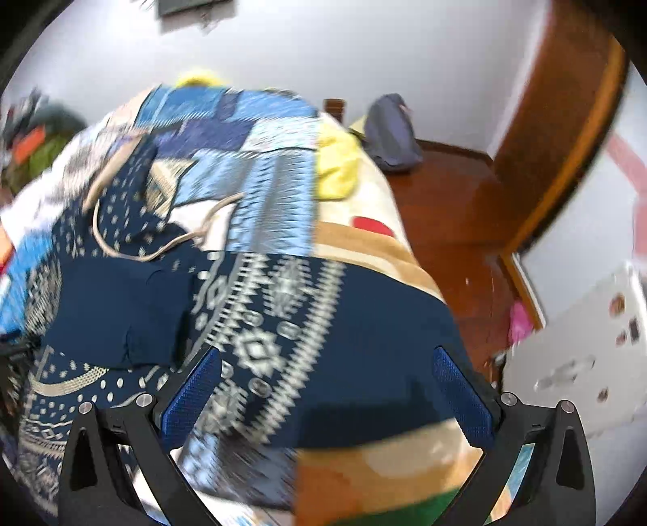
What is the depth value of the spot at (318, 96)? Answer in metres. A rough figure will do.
around 1.18 metres
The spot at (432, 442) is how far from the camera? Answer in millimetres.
around 148 millimetres
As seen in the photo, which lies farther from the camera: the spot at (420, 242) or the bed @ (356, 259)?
the spot at (420, 242)
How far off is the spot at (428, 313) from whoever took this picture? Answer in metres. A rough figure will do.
around 0.22 metres
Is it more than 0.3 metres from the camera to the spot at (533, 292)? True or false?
true
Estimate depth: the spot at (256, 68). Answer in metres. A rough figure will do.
around 0.96 metres
